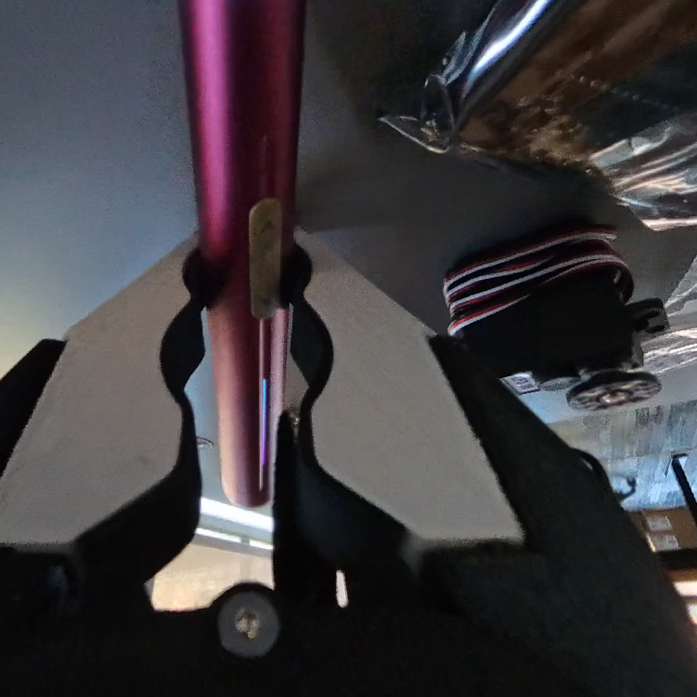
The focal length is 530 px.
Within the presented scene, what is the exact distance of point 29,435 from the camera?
0.07m

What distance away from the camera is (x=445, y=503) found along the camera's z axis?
0.07 meters

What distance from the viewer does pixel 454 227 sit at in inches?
6.19

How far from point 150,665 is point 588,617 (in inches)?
1.77

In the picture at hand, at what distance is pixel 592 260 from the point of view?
15.4cm

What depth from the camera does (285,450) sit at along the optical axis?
0.11 meters

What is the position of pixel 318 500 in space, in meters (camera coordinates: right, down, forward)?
(-0.005, 0.020, 0.074)

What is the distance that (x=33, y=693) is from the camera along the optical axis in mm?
46

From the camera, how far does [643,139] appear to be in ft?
0.33

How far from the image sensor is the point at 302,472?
7.6 cm

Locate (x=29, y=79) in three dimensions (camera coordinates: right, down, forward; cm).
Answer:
(-6.6, -5.6, 9.4)

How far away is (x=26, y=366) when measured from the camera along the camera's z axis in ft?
0.27

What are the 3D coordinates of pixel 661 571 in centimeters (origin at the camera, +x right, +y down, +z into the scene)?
(3.4, 2.4, 7.1)
